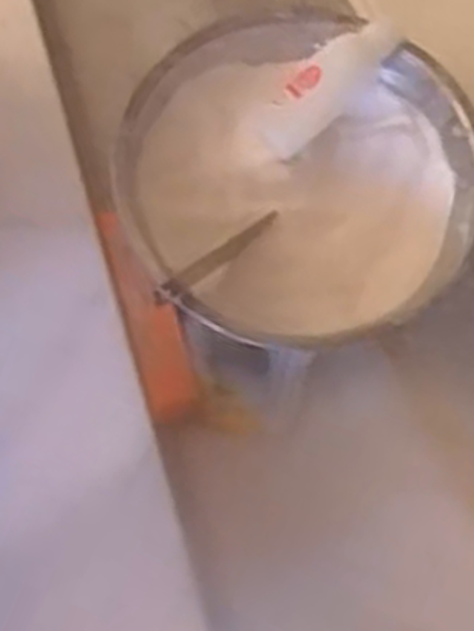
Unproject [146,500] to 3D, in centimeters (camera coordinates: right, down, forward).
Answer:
(-3.6, 7.3, 43.9)

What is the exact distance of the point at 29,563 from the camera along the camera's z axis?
0.433m

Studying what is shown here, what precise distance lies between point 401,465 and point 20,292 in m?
0.183

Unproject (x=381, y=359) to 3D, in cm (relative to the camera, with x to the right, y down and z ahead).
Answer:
(6.6, 2.0, 51.3)

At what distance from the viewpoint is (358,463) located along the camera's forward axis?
49.1 cm

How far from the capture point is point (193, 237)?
0.494 meters

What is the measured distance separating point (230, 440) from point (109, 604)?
0.099 meters

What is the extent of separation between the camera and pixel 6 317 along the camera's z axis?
0.475 metres

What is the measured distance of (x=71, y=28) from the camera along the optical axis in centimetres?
57.9

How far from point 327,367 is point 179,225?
9.1 cm

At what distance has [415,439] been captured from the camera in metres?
0.499

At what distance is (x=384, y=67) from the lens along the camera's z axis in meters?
0.529

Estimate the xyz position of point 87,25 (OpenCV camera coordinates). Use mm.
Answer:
(-76, -147, 580)

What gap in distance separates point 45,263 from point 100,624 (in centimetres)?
15.7

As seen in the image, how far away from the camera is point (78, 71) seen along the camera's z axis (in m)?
0.567

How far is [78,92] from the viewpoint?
1.839 feet

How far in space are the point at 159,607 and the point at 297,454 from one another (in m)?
0.100

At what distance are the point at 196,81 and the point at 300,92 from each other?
0.048 meters
